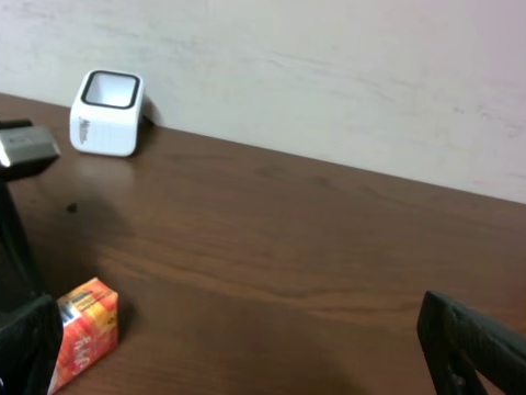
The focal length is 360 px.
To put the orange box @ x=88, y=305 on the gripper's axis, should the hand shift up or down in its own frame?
Down.
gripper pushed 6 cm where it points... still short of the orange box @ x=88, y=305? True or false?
True.
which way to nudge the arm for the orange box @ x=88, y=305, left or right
Left.
